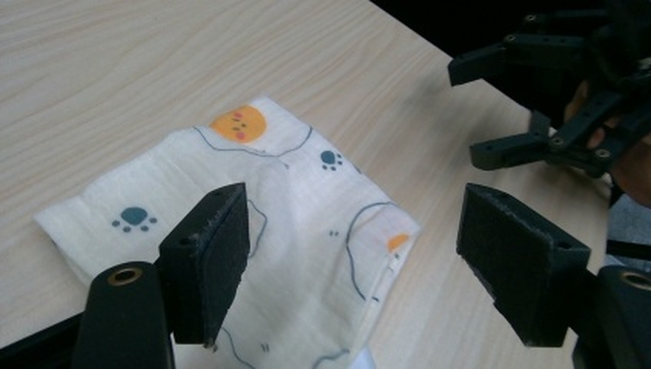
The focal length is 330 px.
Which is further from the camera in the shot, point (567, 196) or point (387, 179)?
point (567, 196)

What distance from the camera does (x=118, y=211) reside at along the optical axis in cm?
15.8

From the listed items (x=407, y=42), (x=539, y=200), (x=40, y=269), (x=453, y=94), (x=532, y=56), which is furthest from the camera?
(x=407, y=42)

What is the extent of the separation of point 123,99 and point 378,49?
0.747ft

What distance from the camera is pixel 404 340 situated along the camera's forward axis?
0.18 meters

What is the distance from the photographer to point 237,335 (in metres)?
0.15

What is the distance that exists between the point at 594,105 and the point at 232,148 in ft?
0.71

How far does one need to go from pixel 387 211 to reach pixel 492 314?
0.09 meters

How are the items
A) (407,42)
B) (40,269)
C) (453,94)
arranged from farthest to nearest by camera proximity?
(407,42), (453,94), (40,269)

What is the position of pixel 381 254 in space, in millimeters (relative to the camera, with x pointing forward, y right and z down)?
(178, 30, 37)

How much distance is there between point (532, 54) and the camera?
0.24 meters

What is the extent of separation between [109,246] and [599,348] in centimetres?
17.1

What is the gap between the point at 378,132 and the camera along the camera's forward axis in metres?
0.26

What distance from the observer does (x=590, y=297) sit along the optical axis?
0.216ft

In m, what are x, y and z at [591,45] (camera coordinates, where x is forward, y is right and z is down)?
(0.212, 0.171, -0.090)

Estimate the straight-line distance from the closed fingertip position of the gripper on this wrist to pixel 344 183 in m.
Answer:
0.10

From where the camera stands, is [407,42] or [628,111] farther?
[407,42]

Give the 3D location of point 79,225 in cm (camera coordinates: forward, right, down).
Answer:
(14.9, -11.2, 1.8)

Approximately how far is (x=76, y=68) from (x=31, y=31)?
41mm

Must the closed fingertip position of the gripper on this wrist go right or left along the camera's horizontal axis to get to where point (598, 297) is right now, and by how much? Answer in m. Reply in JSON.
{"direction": "right", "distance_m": 0.042}

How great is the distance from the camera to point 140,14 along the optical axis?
0.838 feet

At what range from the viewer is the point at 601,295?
62mm

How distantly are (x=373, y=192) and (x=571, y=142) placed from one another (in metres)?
0.12

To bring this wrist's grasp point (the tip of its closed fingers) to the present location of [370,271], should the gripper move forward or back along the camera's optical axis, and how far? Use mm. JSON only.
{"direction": "forward", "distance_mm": 56}

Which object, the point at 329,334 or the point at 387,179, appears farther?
the point at 387,179

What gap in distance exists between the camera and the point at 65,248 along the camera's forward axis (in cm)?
14.3

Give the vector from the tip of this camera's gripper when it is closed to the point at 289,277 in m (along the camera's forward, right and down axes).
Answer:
(0.052, -0.027, 0.038)
